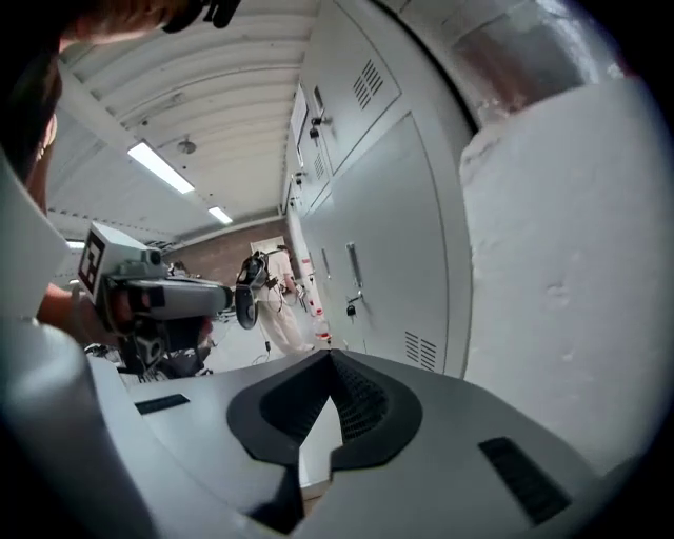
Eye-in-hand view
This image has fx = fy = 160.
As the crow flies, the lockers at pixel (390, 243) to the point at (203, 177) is 3.11m.
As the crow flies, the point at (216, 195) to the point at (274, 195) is 1.37m.
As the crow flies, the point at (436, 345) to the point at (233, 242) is 5.30m.
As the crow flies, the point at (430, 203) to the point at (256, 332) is 3.23m.
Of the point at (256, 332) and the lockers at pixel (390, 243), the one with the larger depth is the point at (256, 332).
